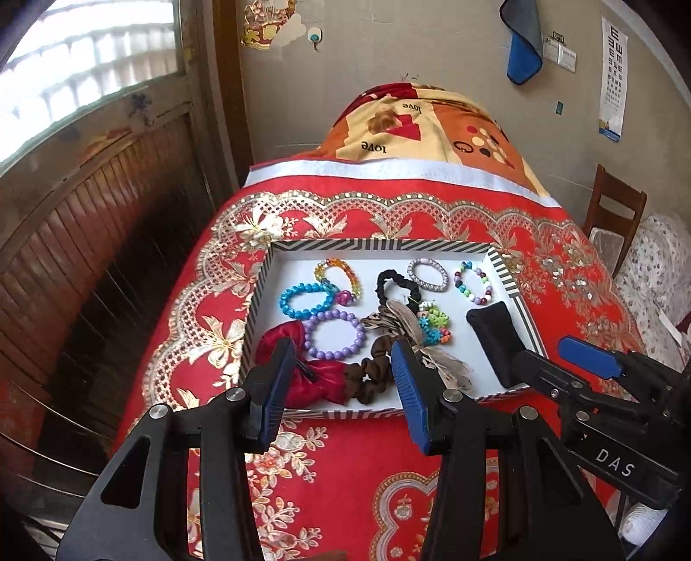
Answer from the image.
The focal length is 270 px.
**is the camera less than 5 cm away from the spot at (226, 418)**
no

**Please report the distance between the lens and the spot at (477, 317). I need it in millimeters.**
about 286 mm

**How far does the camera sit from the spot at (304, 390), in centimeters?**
about 23.5 cm

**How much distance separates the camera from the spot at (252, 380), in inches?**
about 3.4 in

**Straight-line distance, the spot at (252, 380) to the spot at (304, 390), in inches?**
about 6.4 in

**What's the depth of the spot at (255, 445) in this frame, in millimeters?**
about 64 mm

